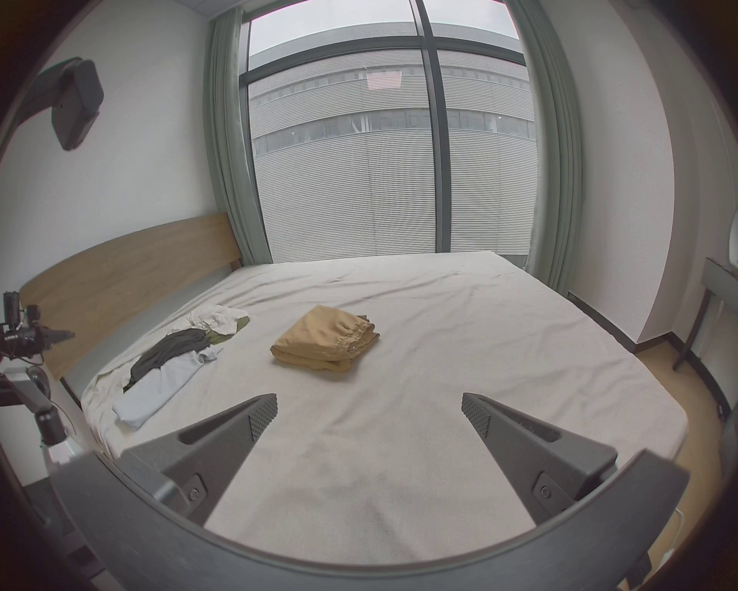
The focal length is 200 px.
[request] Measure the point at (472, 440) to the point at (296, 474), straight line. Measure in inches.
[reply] around 11.8 inches
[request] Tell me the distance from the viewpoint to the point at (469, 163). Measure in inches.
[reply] around 43.0 inches
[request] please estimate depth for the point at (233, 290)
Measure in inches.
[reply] around 40.3 inches
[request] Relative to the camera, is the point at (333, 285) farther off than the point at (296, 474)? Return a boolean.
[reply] true
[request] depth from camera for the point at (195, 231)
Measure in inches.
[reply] around 40.4 inches
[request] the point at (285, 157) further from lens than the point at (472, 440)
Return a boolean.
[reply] true
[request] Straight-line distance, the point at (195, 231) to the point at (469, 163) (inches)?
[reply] around 74.0 inches
